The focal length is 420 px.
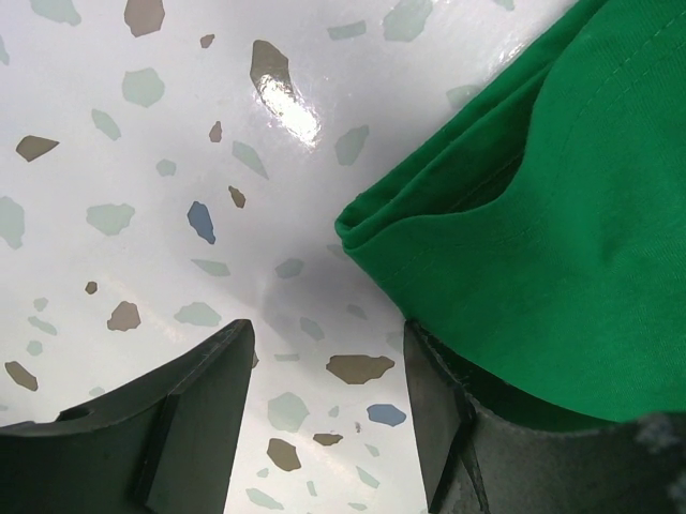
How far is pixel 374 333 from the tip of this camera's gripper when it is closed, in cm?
1.9

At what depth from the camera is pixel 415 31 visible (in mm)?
112

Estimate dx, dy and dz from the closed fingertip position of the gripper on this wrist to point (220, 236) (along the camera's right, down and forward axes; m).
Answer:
(-0.038, -0.033, 0.002)

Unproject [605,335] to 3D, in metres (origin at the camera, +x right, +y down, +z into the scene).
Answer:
(0.089, 0.026, 0.144)

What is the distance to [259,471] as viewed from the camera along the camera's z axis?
0.662ft

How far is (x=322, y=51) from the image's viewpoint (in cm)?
11.8

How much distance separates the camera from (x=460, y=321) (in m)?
0.15

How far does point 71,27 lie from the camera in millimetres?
128

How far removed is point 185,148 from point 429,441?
116mm

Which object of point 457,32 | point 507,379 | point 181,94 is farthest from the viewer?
point 507,379

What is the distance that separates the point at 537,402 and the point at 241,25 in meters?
0.12

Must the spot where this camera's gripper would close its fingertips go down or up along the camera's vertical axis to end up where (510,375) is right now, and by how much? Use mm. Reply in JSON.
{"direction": "down", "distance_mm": 18}

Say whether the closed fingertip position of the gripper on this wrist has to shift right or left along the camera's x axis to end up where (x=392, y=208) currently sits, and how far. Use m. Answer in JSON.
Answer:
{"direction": "right", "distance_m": 0.021}

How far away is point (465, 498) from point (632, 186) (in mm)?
102

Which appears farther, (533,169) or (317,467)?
(317,467)

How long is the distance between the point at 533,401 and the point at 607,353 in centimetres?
8.8

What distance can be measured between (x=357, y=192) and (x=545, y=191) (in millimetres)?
56

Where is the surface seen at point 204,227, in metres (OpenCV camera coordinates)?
(-0.052, -0.012, 0.150)

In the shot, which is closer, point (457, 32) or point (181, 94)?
point (457, 32)

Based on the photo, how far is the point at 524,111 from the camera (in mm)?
115

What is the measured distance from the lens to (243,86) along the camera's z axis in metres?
0.13

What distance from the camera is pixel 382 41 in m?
0.11

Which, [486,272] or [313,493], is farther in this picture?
[313,493]

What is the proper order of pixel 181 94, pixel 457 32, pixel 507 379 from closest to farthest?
pixel 457 32
pixel 181 94
pixel 507 379

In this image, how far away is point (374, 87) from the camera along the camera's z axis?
120 mm

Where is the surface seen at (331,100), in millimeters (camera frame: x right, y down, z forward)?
(-5, -47, 123)

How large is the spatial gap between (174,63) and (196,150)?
0.087 feet
